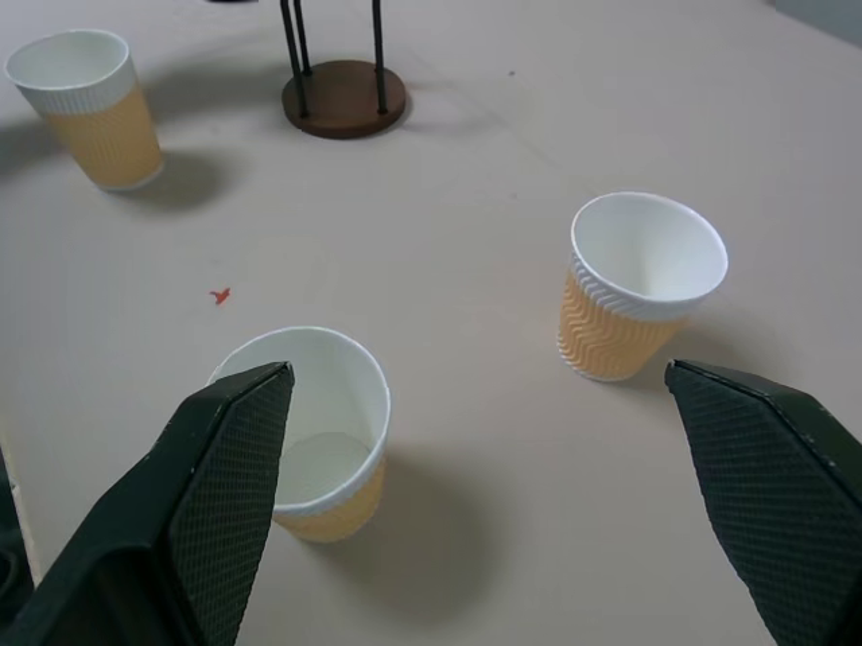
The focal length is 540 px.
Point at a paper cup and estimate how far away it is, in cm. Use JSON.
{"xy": [648, 259], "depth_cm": 28.6}
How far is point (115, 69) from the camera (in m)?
0.334
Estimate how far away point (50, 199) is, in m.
0.376
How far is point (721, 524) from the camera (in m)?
0.086
